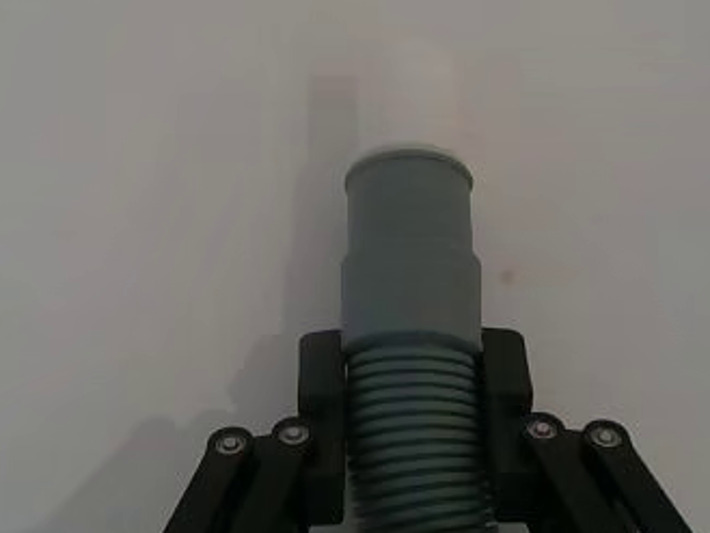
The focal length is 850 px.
<question>How far from the camera would you say the spot at (519, 465) is? Round it.</question>
<answer>14 cm</answer>
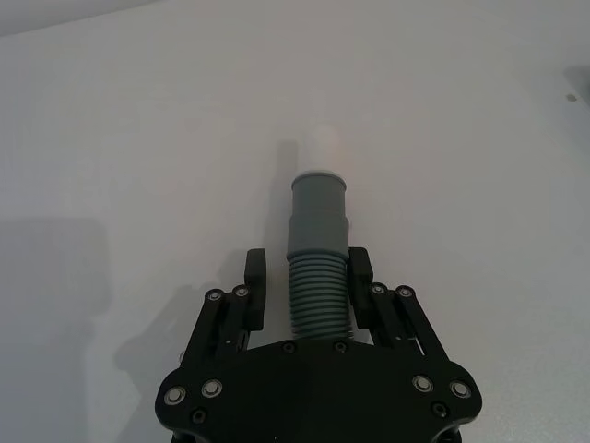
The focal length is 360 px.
<question>How far from the camera would you say the spot at (514, 370) is? Round it.</question>
<answer>16 cm</answer>
